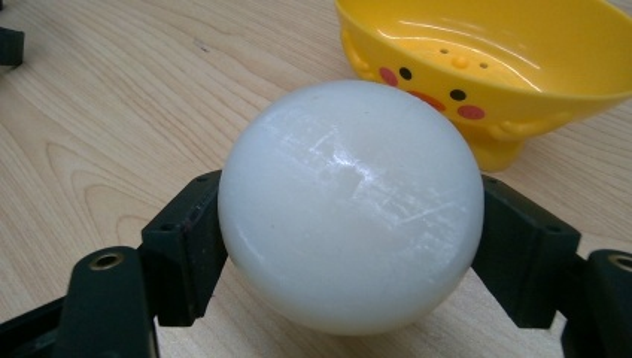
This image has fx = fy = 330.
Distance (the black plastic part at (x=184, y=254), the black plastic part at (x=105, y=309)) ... 2.1 centimetres
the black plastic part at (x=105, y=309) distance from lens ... 6.2 centimetres
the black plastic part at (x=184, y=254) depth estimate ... 8.0 centimetres
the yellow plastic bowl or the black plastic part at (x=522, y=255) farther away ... The yellow plastic bowl
